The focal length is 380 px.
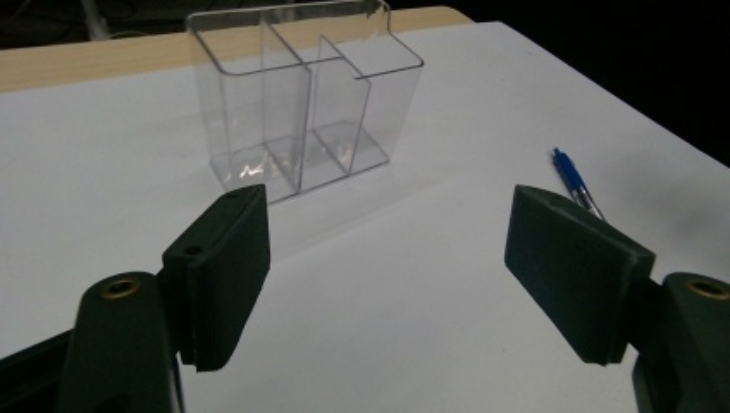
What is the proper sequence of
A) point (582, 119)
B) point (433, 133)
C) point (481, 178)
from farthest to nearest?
point (582, 119) > point (433, 133) > point (481, 178)

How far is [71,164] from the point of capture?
0.243 metres

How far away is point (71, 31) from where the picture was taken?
4.525ft

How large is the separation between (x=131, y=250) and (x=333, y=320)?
12.2 cm

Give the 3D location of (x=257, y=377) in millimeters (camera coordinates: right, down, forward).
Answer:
(-53, 84, 184)

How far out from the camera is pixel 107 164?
248mm

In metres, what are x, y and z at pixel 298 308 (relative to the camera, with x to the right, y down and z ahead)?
(-0.037, 0.057, 0.210)

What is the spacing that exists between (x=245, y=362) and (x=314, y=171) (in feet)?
0.409

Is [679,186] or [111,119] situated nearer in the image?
[111,119]

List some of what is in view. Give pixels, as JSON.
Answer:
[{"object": "clear organizer", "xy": [302, 104]}]

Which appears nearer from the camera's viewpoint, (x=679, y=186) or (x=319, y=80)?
(x=319, y=80)

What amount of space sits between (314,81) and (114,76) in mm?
250

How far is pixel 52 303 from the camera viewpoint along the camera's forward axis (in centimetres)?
18.7

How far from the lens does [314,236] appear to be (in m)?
0.243

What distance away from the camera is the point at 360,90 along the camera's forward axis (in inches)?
8.68

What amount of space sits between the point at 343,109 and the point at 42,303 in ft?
0.616

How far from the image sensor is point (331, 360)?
0.642 feet

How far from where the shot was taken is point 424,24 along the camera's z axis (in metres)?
0.529
